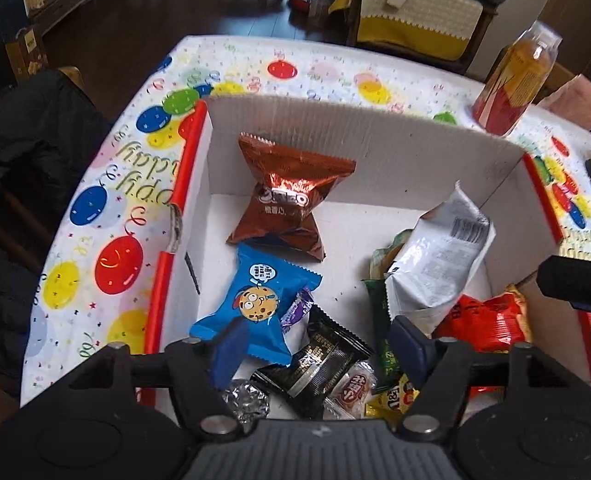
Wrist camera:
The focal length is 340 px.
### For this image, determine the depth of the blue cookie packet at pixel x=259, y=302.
Roughly 8.9 in.

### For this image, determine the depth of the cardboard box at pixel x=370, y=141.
Roughly 10.3 in.

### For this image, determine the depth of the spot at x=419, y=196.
Roughly 12.5 in.

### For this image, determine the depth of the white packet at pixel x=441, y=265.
Roughly 9.0 in.

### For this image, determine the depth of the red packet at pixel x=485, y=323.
Roughly 8.7 in.

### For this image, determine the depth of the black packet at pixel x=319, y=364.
Roughly 8.5 in.

